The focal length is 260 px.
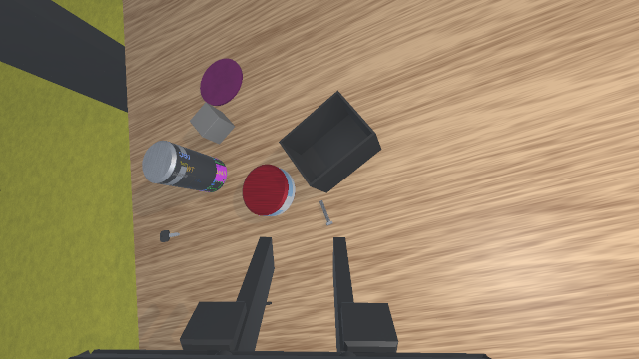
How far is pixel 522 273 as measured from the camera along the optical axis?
1.060 ft

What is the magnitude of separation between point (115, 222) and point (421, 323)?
6.896 ft

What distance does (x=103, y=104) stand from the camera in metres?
2.048

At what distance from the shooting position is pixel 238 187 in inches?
18.87

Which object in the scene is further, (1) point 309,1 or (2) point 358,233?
(1) point 309,1

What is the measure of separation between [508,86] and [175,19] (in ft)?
2.283

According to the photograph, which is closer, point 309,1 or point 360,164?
point 360,164

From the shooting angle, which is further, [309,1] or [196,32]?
[196,32]

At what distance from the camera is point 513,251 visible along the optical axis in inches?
12.98

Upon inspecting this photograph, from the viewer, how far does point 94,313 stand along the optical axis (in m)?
1.711

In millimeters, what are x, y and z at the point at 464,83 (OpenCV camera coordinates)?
(212, -140, 382)

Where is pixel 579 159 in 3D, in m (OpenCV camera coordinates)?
(0.321, -0.025, 0.324)

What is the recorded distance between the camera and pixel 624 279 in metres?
0.293

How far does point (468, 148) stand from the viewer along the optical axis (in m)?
0.366

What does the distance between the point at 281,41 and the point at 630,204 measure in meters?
0.560

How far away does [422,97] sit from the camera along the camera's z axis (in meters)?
0.398

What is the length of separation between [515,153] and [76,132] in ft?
9.321
